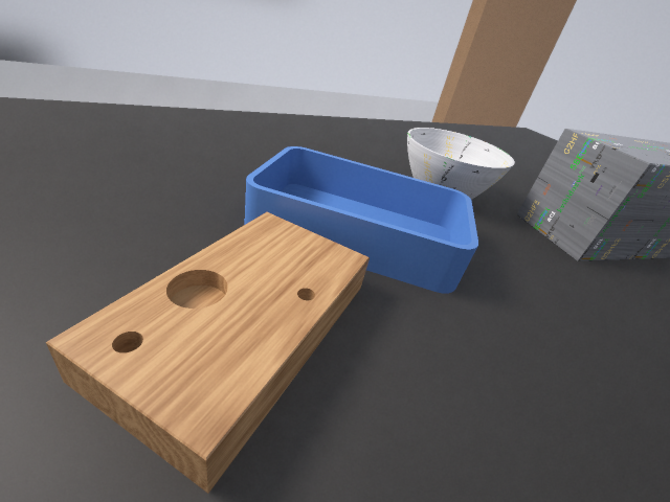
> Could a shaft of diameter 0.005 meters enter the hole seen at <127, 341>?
Yes
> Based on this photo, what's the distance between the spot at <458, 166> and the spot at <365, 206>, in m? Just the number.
0.085
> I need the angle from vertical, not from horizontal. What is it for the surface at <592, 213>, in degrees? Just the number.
0
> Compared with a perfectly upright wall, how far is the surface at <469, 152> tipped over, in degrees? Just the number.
22
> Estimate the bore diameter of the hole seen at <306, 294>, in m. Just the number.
0.008
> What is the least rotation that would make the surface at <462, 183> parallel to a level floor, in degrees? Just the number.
64
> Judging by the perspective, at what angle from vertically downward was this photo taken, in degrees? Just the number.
55
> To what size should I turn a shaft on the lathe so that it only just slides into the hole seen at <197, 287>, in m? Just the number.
0.025
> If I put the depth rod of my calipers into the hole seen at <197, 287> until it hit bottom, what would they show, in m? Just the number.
0.010
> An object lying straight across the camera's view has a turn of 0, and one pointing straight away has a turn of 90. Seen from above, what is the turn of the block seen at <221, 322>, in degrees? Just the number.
63
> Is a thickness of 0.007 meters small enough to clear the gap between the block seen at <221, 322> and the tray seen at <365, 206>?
No
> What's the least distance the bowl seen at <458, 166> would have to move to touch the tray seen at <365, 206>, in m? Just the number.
0.028
